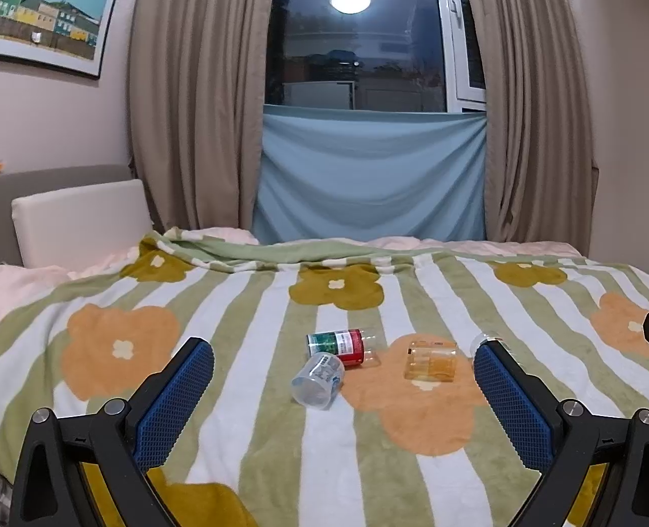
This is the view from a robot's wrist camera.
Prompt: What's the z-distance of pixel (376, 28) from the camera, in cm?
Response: 115.7

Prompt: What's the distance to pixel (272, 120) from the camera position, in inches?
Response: 48.7

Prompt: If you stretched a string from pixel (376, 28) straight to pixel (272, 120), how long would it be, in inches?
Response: 26.9

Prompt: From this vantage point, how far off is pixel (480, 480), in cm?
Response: 25.6

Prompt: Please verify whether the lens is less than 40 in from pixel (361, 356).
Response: yes

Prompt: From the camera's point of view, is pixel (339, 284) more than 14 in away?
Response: yes

